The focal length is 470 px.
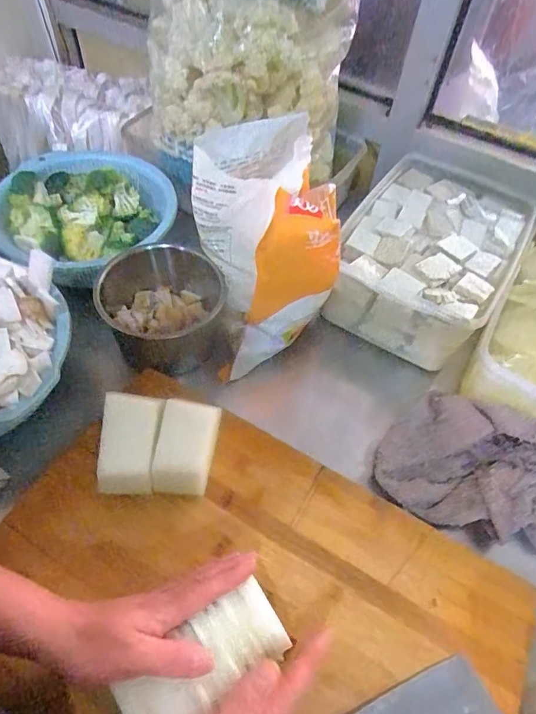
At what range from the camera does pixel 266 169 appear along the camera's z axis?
0.475 m

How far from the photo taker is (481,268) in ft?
1.812

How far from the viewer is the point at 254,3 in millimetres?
498

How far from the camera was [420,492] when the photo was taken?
1.520ft

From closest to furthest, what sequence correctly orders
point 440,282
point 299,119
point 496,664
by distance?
point 496,664, point 299,119, point 440,282

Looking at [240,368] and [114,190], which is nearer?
[240,368]

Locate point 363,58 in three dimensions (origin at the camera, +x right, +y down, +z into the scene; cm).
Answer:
(13.3, -41.5, 66.3)

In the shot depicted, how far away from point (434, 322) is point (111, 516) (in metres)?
0.377

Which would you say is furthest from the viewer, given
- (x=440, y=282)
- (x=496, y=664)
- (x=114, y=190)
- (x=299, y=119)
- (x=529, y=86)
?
(x=529, y=86)

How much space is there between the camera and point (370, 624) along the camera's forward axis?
38.7 centimetres

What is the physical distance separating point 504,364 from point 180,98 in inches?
18.84

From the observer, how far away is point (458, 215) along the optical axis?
2.007 ft

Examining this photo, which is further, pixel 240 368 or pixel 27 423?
pixel 240 368

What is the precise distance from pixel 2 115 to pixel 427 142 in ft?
2.327

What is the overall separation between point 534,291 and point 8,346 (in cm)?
58.5

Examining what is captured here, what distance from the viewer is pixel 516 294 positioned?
1.877 ft

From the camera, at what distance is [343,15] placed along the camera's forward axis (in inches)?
20.95

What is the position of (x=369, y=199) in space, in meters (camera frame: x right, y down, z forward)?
(0.130, -0.202, 0.608)

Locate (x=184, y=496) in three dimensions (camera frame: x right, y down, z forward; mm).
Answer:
(-77, 129, 427)

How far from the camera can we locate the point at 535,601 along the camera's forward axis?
408 mm

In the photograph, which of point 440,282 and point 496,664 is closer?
point 496,664

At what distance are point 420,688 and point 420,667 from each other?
17 millimetres

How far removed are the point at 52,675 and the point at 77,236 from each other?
1.423ft
